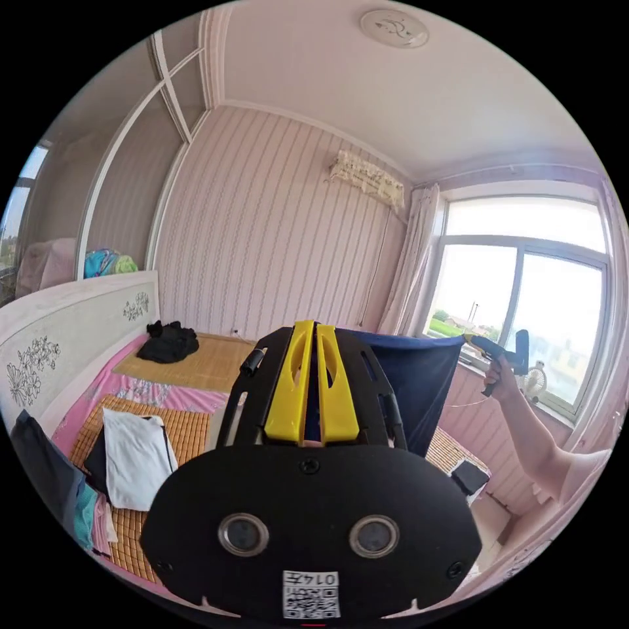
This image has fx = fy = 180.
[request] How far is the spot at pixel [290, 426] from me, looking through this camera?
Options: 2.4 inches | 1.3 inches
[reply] 2.4 inches
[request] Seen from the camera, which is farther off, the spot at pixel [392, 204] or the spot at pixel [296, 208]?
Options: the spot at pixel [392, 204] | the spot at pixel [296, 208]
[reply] the spot at pixel [392, 204]
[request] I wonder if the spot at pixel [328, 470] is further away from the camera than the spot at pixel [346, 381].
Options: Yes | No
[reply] No
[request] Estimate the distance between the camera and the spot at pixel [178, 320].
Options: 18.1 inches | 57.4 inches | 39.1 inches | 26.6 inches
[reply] 57.4 inches
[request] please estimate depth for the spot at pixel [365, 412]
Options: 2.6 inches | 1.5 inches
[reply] 2.6 inches
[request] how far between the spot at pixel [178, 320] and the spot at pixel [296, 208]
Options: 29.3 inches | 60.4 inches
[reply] 60.4 inches
